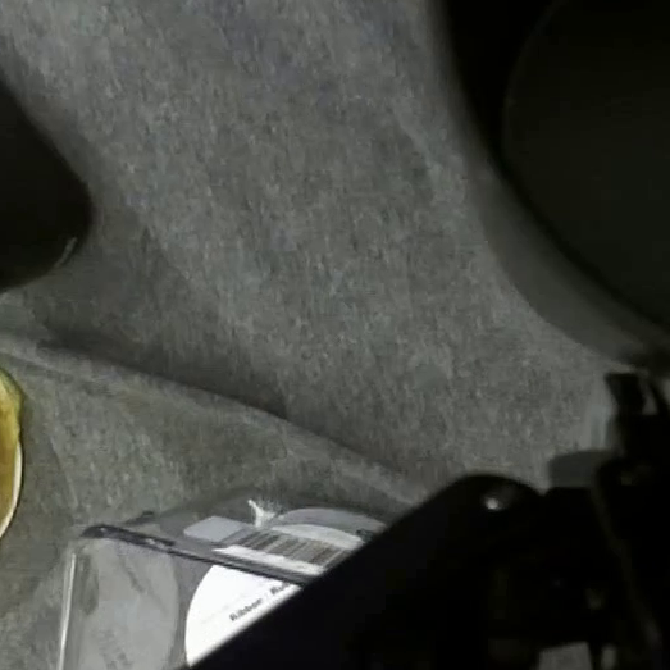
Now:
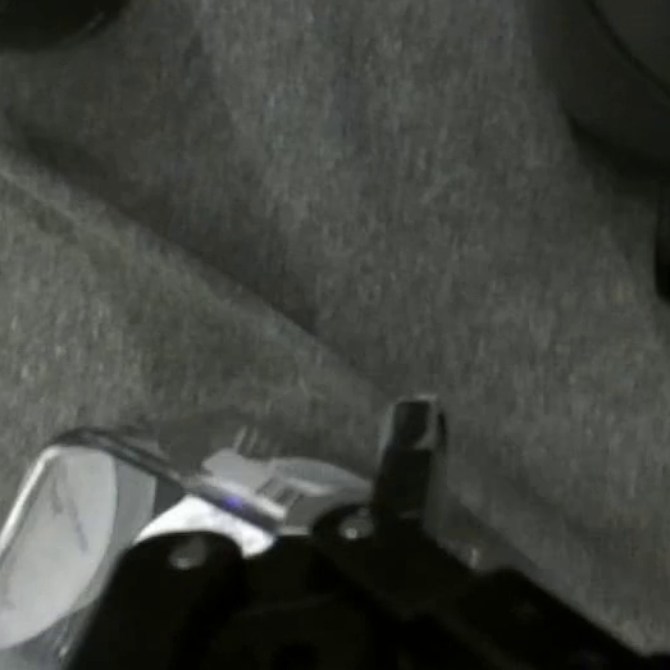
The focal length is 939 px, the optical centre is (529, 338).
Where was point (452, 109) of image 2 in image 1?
[328, 220]
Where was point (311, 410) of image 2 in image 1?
[301, 471]
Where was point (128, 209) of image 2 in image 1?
[139, 364]
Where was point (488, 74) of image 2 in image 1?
[345, 187]
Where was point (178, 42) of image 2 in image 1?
[135, 237]
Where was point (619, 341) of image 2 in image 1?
[505, 353]
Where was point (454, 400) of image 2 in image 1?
[399, 433]
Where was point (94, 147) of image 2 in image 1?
[104, 328]
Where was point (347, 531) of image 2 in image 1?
on the gripper
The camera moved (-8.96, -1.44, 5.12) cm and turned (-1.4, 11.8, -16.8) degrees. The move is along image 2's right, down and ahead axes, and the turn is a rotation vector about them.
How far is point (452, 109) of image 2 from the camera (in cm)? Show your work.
Same point in image 1: (328, 220)
Lens distortion: small
Corrected for the turn = (328, 220) rotated by (1.4, -11.8, 16.8) degrees = (166, 102)
Shift in x = 166 − 452 = -286 px
Pixels from centre = 166 − 529 = -363 px
Depth = (focal length × move right − pixels from centre × move ahead) / shift = (939 × (-8.96) − (-363) × 5.12) / (-286) = (-8413.44 − (-1858.56)) / (-286) = -6554.88 / (-286) = 22.9 cm
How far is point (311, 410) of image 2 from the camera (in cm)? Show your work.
Same point in image 1: (301, 471)
Lens distortion: small
Corrected for the turn = (301, 471) rotated by (1.4, -11.8, 16.8) degrees = (57, 351)
Shift in x = 57 − 311 = -254 px
Pixels from centre = 57 − 529 = -472 px
Depth = (focal length × move right − pixels from centre × move ahead) / shift = (939 × (-8.96) − (-472) × 5.12) / (-254) = (-8413.44 − (-2416.64)) / (-254) = -5996.8 / (-254) = 23.6 cm
